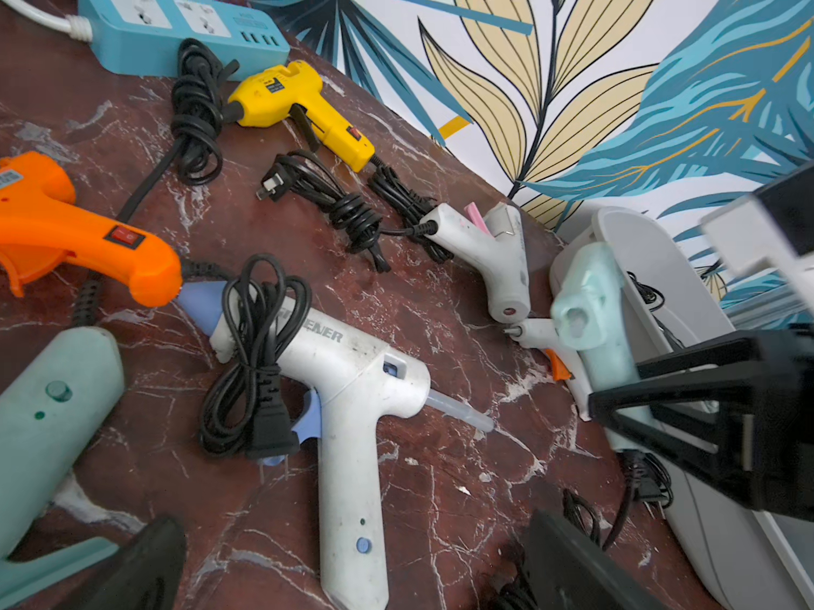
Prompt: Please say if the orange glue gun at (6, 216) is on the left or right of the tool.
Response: Left.

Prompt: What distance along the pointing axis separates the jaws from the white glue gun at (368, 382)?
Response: 120 mm.

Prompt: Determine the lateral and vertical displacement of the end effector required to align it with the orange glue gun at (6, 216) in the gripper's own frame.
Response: 155 mm to the left, 54 mm up.

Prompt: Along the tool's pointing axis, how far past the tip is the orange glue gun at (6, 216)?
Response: 101 mm.

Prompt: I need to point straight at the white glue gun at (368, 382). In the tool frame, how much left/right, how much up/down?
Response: 8 mm to the right, 44 mm down.

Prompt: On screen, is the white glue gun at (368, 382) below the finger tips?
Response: No.

